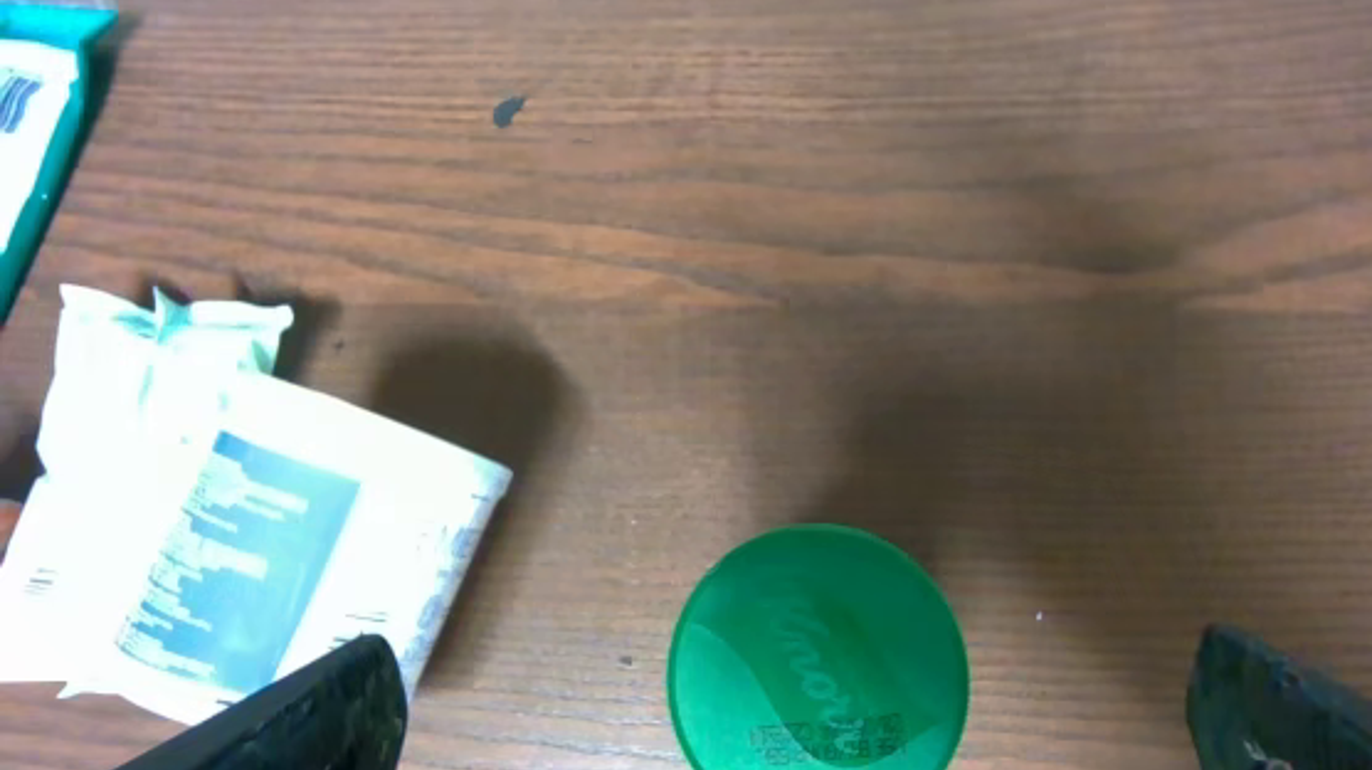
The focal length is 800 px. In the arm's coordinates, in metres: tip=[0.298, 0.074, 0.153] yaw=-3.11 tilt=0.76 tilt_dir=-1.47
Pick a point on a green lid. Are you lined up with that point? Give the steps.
Green lid: at (820, 677)
Going straight down, the gripper lands at: (808, 696)
Offset right in the image ≈ 0.003 m
Offset up in the image ≈ 0.004 m
Image right, in the arm's axes = (cos(yaw), sin(yaw)) = (cos(-3.11), sin(-3.11)) = (-1.000, -0.032)
Image up, in the arm's axes = (-sin(yaw), cos(yaw)) = (0.032, -1.000)
Move = offset right * image right + offset up * image up = 0.003 * (-1.000, -0.032) + 0.004 * (0.032, -1.000) = (-0.003, -0.004) m
New position = tip + move = (0.298, 0.074) + (-0.003, -0.004) = (0.295, 0.070) m
Length of the move = sqrt((-0.003)^2 + (-0.004)^2) = 0.005 m
Lined up (within 0.02 m)? 0.005 < 0.02, so yes
